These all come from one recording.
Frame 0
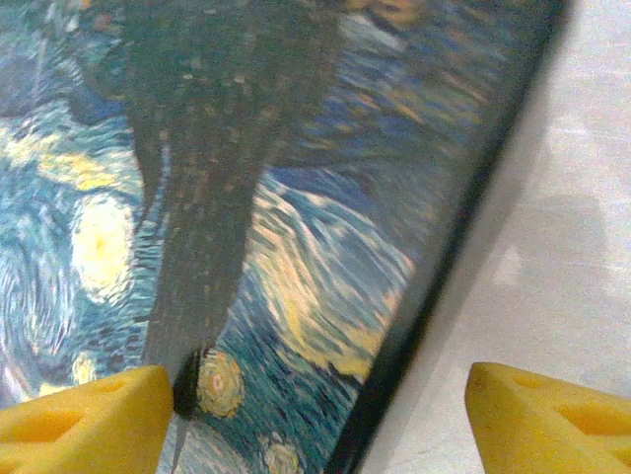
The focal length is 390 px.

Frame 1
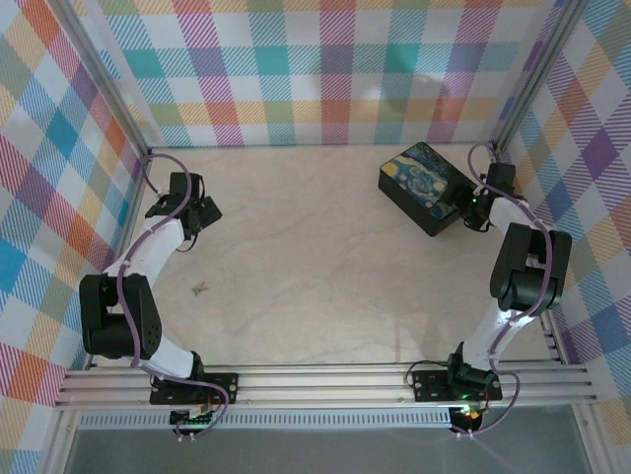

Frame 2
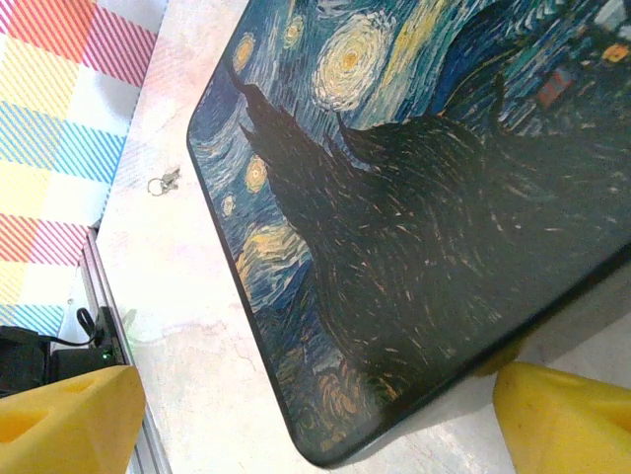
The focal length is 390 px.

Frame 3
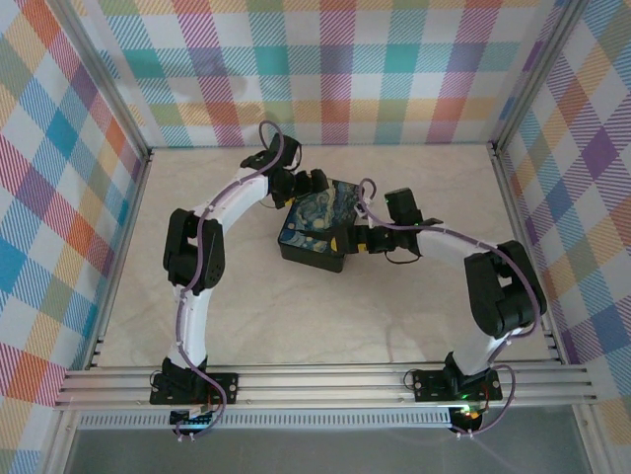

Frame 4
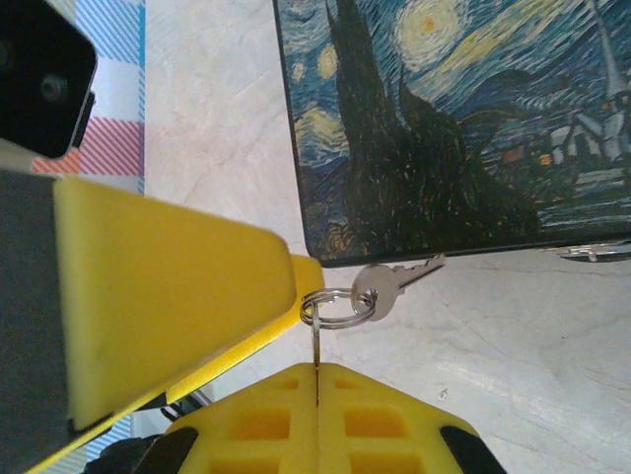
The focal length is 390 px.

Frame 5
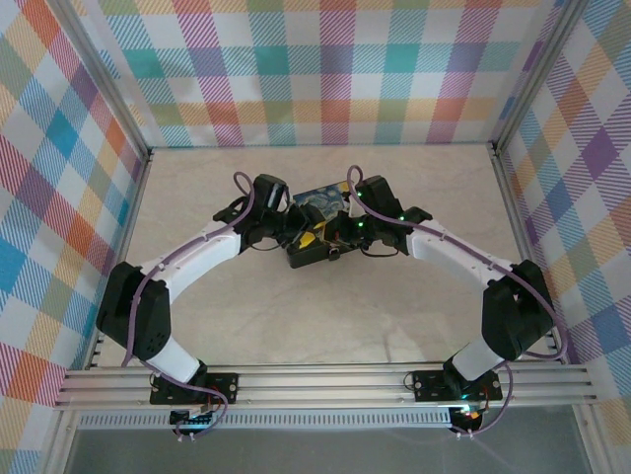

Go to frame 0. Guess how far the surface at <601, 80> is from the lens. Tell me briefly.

The scene depth at the surface at <601, 80> is 11.8 centimeters.

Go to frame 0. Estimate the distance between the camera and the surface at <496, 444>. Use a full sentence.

The surface at <496, 444> has a depth from the camera of 7.9 centimeters.

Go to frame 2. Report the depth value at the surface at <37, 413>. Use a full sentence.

The camera sees the surface at <37, 413> at a depth of 7.1 centimeters.

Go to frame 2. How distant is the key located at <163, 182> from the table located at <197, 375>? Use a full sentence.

The direct distance between the table located at <197, 375> and the key located at <163, 182> works out to 23.5 centimeters.

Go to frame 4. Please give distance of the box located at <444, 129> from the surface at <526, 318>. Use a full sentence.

The real-world distance between the box located at <444, 129> and the surface at <526, 318> is approximately 12.5 centimeters.

